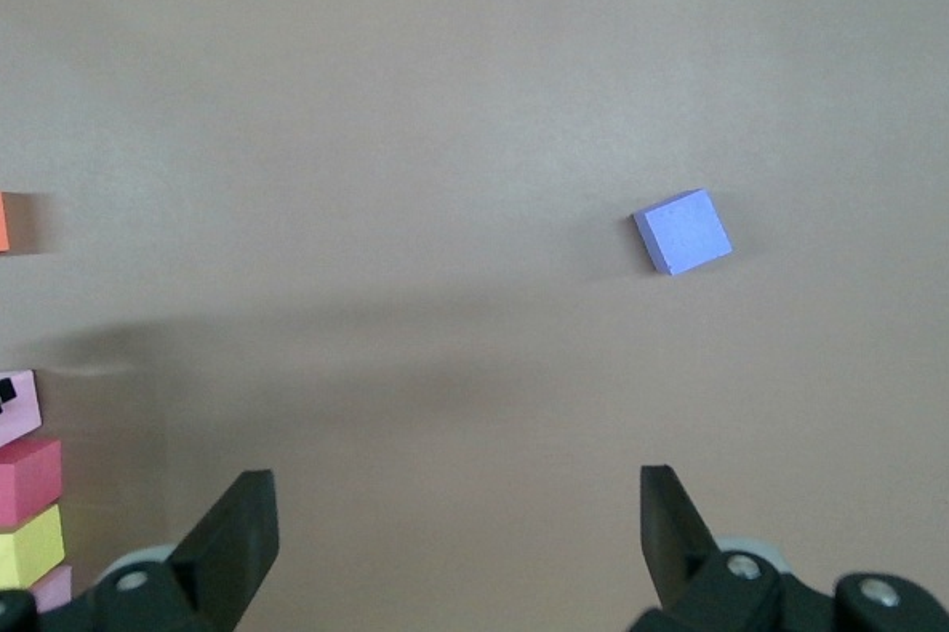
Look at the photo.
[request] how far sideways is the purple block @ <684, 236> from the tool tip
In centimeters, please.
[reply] 17.5 centimeters right
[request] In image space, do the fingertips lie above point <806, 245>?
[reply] no
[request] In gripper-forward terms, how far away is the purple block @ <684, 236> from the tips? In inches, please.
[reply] approximately 15.2 inches
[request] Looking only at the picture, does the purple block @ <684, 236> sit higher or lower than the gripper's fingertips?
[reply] higher
